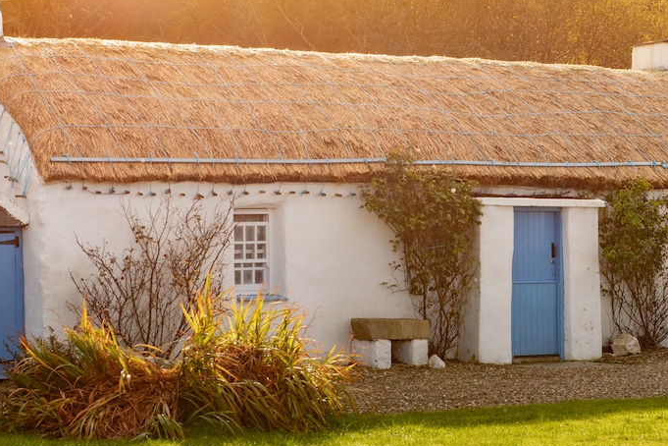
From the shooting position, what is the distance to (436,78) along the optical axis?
1874 cm

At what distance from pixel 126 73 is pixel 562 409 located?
7167 mm

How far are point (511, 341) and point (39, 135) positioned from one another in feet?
22.3

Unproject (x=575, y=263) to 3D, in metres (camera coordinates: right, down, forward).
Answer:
(3.28, 0.55, 16.88)

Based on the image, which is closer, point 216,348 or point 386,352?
point 216,348

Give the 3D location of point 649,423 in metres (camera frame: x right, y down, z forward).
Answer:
(2.98, 1.89, 11.81)

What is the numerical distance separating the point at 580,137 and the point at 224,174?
592cm

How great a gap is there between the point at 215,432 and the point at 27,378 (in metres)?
1.77

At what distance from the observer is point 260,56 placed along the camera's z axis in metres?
17.9

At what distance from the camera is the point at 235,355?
11.1 meters

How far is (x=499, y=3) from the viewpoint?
32.7 meters

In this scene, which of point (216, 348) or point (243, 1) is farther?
point (243, 1)

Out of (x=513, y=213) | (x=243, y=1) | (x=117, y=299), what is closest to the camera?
(x=117, y=299)

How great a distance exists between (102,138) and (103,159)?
36 cm

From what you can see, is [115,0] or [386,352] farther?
[115,0]

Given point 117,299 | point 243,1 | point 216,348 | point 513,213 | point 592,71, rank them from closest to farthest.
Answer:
point 216,348
point 117,299
point 513,213
point 592,71
point 243,1

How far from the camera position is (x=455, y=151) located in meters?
16.7

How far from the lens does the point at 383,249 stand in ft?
53.6

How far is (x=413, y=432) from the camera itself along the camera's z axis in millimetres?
11093

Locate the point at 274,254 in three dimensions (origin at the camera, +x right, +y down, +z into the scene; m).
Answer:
(-0.76, 0.40, 15.71)

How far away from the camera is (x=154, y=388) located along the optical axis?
428 inches

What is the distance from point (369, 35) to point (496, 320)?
17.4 meters

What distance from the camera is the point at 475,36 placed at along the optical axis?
33026 millimetres
